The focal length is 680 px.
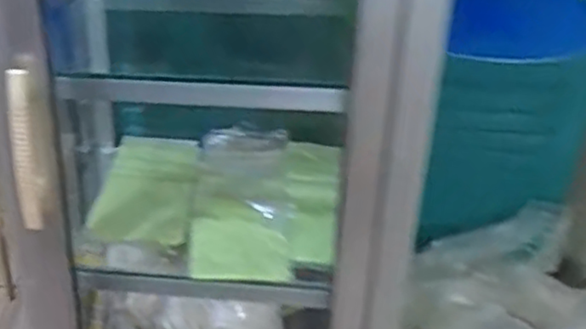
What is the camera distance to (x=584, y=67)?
2.911 ft

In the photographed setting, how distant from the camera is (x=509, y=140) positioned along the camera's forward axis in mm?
948

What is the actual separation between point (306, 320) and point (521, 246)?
32.2 centimetres

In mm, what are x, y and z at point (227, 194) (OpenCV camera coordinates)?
(-72, 32, 746)

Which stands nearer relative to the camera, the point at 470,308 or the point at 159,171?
the point at 159,171

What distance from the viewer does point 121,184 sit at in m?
0.75

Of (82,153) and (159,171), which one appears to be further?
(82,153)

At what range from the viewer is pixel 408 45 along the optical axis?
500mm

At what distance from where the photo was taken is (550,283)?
0.91 metres

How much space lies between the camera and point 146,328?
803 mm

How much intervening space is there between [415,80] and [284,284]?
0.25 metres

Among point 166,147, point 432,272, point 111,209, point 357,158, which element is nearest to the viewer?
point 357,158

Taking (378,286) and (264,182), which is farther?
(264,182)

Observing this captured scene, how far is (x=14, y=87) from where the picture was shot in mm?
485

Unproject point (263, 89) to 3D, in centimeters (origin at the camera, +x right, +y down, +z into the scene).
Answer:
(-2.5, -6.1, 55.2)

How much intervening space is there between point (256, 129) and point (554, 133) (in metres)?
0.40

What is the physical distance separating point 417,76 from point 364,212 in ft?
0.42

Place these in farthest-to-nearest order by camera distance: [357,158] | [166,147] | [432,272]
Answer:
1. [432,272]
2. [166,147]
3. [357,158]

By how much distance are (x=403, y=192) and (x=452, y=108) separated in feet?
1.18

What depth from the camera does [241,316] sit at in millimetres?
773

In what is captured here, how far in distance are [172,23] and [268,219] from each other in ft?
0.84

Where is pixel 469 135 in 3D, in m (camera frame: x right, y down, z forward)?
(0.229, -0.040, 0.930)

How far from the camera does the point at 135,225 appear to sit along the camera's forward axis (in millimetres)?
701
